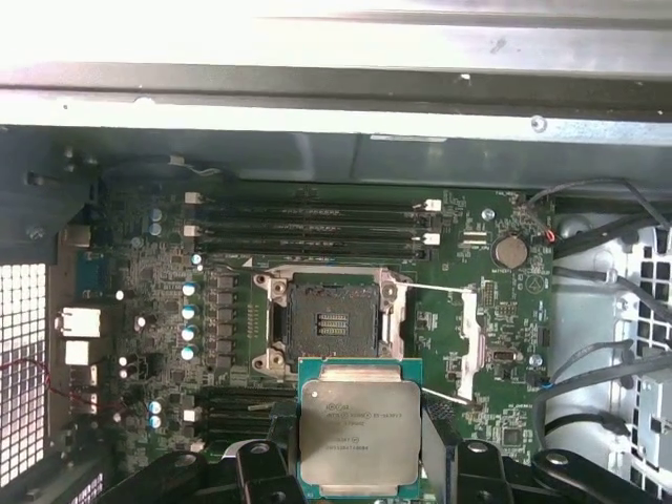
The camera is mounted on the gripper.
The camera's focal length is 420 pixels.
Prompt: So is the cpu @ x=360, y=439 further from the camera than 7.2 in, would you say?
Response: No.

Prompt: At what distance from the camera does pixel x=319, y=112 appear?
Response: 12.1 cm.

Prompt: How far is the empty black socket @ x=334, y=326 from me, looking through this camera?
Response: 27.1 cm.

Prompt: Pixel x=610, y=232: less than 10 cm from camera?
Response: No.

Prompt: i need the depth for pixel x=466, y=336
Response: 27.5 cm.

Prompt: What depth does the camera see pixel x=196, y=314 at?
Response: 27.1 cm.

